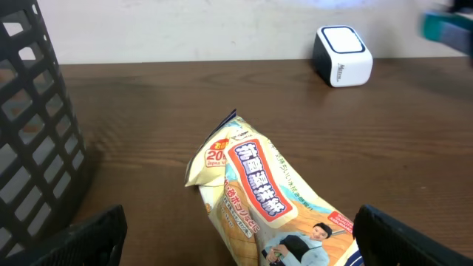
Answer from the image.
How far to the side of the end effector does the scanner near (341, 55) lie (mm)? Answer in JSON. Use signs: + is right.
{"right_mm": 193}
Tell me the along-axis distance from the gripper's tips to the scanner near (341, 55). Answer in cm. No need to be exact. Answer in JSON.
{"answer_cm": 39}
